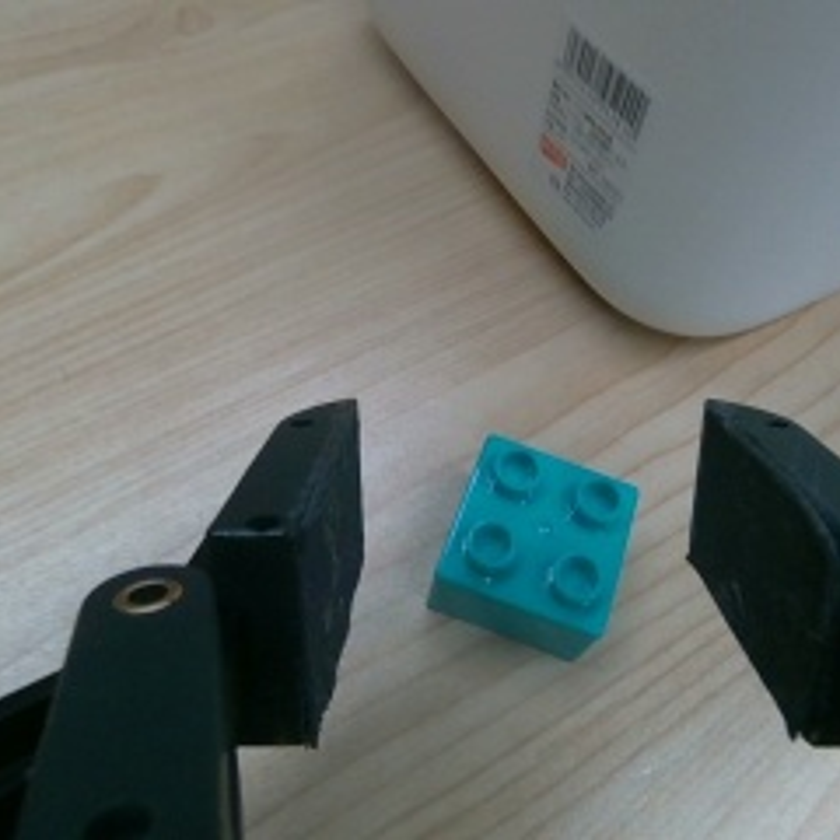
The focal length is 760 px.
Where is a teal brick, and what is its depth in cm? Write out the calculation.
Location: (537, 544)
Edges: (507, 634), (571, 464)
Size in pixels = sqrt((571 - 507)^2 + (634 - 464)^2) = 182 px
True size ≈ 3.4 cm
Distance = focal length * true size / size in pixels = 760 * 3.4 / 182 = 14.2 cm
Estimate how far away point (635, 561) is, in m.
0.161
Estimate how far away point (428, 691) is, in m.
0.142
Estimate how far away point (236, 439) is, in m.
0.163
